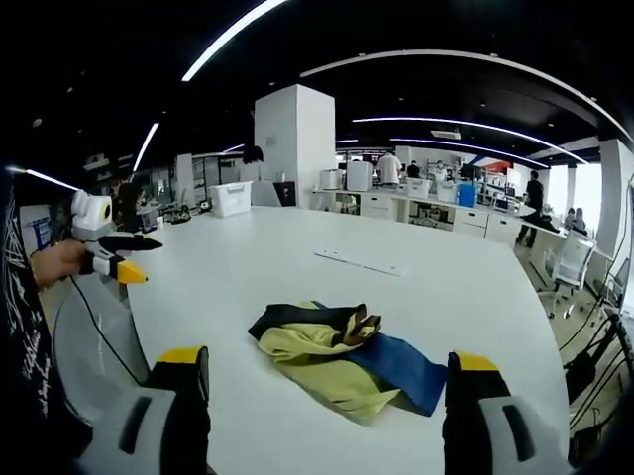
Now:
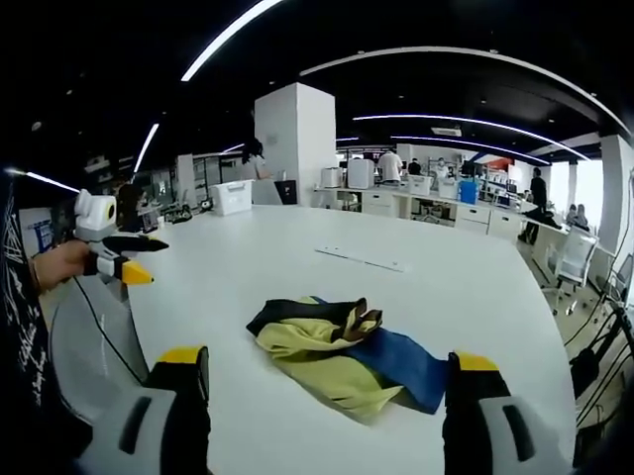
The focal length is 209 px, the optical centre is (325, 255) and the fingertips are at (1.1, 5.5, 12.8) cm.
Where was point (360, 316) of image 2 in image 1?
[359, 321]
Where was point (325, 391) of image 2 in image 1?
[326, 394]
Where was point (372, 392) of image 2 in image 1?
[372, 395]
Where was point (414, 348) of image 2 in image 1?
[411, 353]
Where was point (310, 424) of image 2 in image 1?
[311, 425]
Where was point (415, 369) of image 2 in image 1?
[412, 373]
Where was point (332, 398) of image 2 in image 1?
[332, 400]
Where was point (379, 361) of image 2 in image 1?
[378, 365]
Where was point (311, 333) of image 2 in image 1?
[312, 338]
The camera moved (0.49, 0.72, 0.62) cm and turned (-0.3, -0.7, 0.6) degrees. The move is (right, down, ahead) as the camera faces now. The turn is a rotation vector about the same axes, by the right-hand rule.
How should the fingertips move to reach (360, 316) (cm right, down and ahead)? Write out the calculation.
Match in image 1: (359, 321)
Lens distortion: small
Without the rotation = (359, 321) rotated by (0.3, 0.7, -0.6) degrees = (362, 320)
Parallax in y = 320 - 316 = 4 px, too small to triangulate
Estimated depth ~ 29.2 cm
Right of the camera ~ 5.1 cm
Down from the camera ~ 8.9 cm
Offset = (right, down, depth) - fingertips = (5.1, 8.9, 29.2) - (1.1, 5.5, 12.8) = (4.0, 3.4, 16.4) cm
Would the fingertips close on that exact spot? no
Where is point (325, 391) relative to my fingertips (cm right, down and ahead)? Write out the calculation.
Match in image 1: (326, 394)
Lens distortion: too large to triangulate
Estimated depth ~ 22.2 cm
Right of the camera ~ 0.0 cm
Down from the camera ~ 17.0 cm
Offset = (right, down, depth) - fingertips = (0.0, 17.0, 22.2) - (1.1, 5.5, 12.8) = (-1.1, 11.5, 9.4) cm
Would the fingertips close on that exact spot? no
